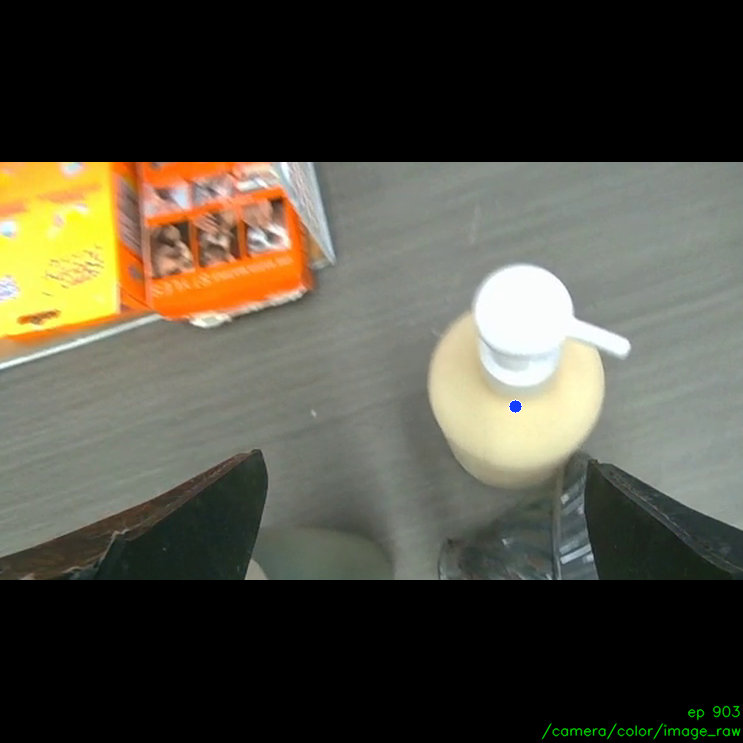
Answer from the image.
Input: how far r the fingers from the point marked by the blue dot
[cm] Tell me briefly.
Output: Estimated at 8.9 centimeters.
